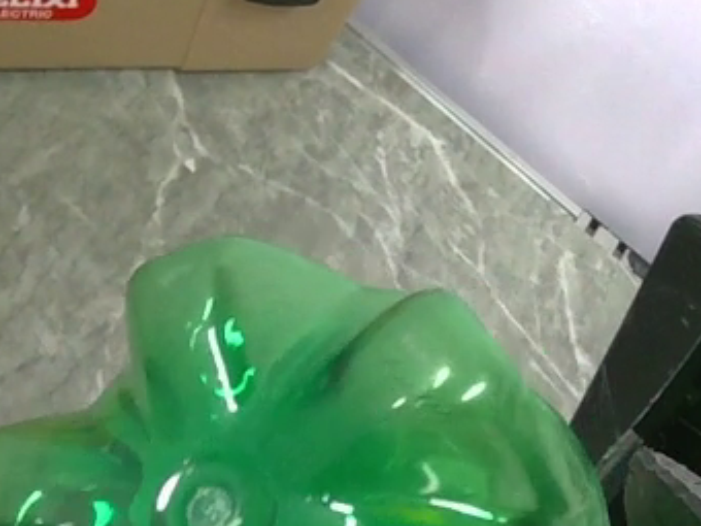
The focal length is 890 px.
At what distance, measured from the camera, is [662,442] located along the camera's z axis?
0.21 meters

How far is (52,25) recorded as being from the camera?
1.719 feet

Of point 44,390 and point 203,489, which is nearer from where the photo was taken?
point 203,489

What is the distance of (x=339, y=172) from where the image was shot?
24.37 inches

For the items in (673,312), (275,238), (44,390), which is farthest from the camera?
(275,238)

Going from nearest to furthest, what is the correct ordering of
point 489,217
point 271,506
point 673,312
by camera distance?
point 271,506 → point 673,312 → point 489,217

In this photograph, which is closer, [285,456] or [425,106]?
[285,456]

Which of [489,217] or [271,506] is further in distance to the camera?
[489,217]

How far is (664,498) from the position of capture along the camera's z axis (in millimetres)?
114

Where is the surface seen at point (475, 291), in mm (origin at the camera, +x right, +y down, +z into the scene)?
(86, 20, 608)

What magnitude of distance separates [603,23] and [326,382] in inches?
23.93

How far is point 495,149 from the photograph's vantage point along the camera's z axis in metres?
0.71

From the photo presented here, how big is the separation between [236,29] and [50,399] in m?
0.26

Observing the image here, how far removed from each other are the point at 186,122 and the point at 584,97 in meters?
0.30

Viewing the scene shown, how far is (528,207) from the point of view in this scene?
26.62 inches

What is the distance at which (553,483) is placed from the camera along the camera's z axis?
10.5 centimetres

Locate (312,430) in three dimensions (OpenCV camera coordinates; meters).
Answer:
(-0.004, 0.019, 0.099)

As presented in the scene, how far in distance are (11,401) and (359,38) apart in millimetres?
389

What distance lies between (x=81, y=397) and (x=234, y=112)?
23.0 cm

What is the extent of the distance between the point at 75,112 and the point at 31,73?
3.4 centimetres

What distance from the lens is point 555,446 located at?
110 millimetres

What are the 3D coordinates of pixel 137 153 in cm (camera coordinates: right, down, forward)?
(-12.7, -6.4, 56.0)

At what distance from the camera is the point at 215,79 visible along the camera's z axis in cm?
61.9
